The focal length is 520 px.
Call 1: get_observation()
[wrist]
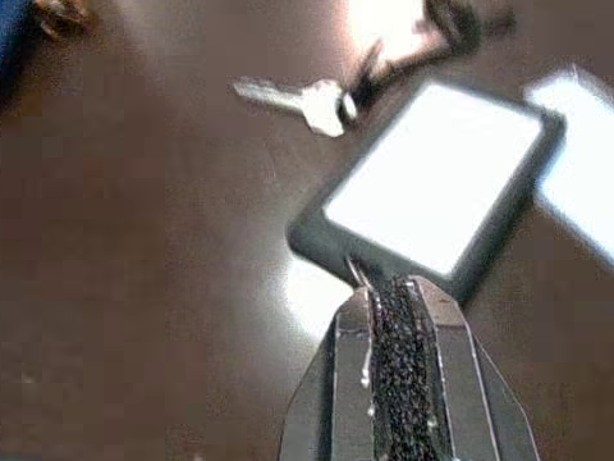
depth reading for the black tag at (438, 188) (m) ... 0.181
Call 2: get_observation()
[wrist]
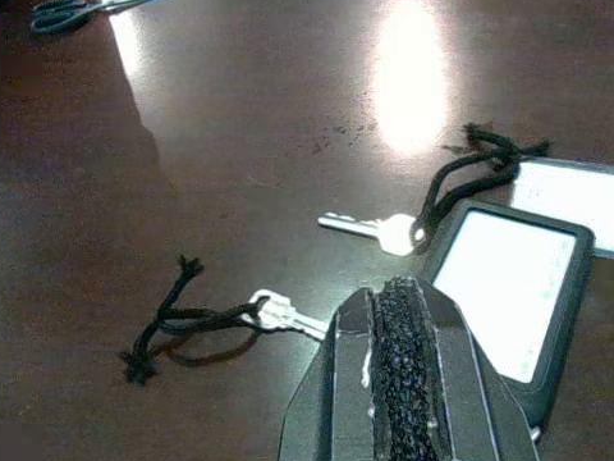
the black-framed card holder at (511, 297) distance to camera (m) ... 0.207
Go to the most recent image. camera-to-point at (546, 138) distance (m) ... 0.278
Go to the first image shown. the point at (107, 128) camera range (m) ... 0.232
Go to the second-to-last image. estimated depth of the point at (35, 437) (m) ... 0.156
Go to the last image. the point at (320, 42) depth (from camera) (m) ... 0.396
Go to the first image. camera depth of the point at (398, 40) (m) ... 0.241
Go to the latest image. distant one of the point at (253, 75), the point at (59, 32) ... point at (59, 32)
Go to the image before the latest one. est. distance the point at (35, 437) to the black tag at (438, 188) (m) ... 0.149
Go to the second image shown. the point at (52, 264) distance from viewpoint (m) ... 0.279
